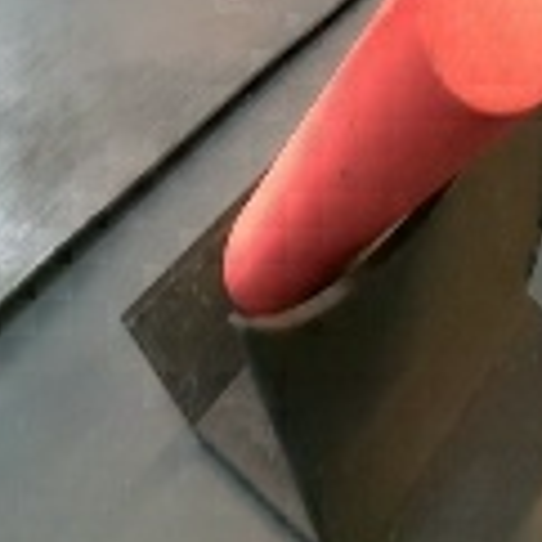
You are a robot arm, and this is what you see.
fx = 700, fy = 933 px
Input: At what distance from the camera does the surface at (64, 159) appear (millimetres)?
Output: About 383 millimetres.
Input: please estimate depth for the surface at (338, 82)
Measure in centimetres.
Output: About 16.8 centimetres.
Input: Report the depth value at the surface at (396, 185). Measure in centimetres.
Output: About 15.8 centimetres.
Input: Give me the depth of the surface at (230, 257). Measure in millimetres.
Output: About 259 millimetres.
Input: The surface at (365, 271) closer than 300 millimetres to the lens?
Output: Yes.
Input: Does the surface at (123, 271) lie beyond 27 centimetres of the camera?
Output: Yes.
